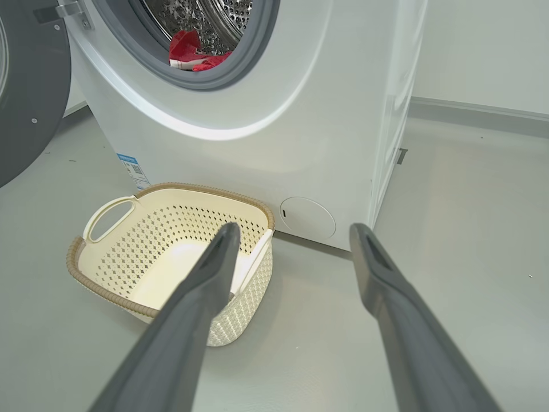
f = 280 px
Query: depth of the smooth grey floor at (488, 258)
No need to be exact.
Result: about 52 centimetres
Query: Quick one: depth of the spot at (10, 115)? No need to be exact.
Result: about 42 centimetres
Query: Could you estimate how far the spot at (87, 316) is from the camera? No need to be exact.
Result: about 51 centimetres
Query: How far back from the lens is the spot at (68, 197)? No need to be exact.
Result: about 84 centimetres
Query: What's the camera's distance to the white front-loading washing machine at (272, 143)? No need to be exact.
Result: about 45 centimetres
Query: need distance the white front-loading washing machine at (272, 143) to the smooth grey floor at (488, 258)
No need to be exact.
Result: about 47 centimetres
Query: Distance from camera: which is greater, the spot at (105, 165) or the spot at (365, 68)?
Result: the spot at (105, 165)
